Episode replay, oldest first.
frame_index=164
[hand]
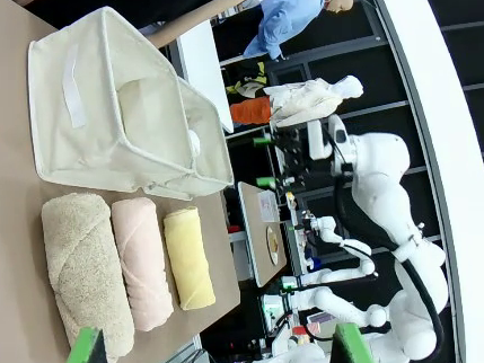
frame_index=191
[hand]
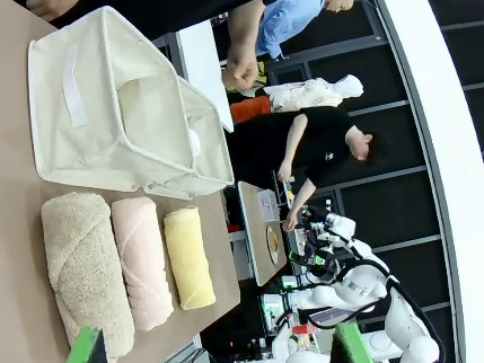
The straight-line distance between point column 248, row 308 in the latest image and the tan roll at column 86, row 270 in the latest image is 166.4 centimetres.
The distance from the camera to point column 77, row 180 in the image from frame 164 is 56.5 centimetres.
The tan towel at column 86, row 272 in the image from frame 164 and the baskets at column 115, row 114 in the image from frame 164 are 19.2 centimetres apart.
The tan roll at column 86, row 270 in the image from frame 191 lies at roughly 44.6 centimetres from the camera.
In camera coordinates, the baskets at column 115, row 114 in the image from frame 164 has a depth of 47.6 centimetres.
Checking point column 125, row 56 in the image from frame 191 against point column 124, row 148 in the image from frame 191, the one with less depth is point column 124, row 148 in the image from frame 191.
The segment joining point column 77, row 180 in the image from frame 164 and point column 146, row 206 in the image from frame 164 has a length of 13.0 centimetres.
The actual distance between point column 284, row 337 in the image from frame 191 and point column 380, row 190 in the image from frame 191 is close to 235.8 centimetres.
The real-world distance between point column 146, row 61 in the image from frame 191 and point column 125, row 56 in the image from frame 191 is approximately 5.5 centimetres.
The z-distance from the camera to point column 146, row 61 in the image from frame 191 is 70.4 centimetres.
